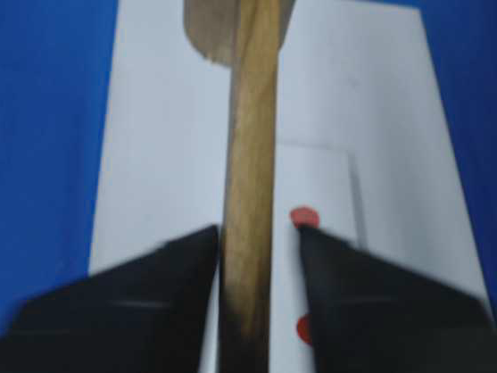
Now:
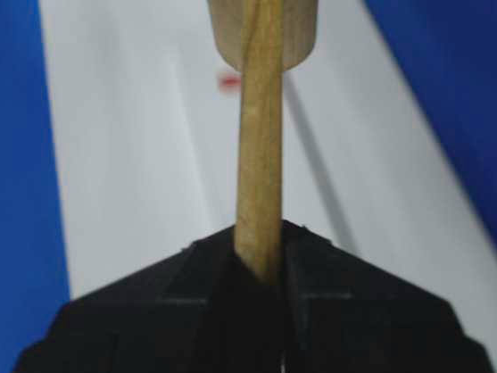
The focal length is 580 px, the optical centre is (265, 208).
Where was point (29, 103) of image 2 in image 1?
[73, 177]
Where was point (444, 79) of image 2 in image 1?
out of view
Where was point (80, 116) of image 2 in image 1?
[126, 213]
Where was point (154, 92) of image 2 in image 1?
[212, 207]
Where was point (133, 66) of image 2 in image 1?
[196, 169]
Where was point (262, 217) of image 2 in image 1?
moved
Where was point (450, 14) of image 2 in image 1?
out of view
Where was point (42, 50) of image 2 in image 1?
[101, 117]
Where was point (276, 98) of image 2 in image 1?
moved
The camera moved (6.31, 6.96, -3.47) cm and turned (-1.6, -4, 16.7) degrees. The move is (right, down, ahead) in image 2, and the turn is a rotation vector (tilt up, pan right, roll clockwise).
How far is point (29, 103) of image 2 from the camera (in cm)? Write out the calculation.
Match in image 1: (73, 177)
Lens distortion: small
With the camera's turn undone = (73, 177) rotated by (1.6, 4, -16.7) degrees = (113, 211)
Disparity in y = 211 − 103 = 108 px
Pixels from centre = 211 − 208 = 3 px
Depth = (focal length × move down − pixels from centre × move ahead) / disparity = (580 × 6.96 − 3 × (-3.47)) / 108 = (4036.8 − (-10.41)) / 108 = 4047.21 / 108 = 37.5 cm
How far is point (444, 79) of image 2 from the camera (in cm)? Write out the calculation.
Match in image 1: out of view, so can't triangulate
Estimated depth ≈ 38.3 cm
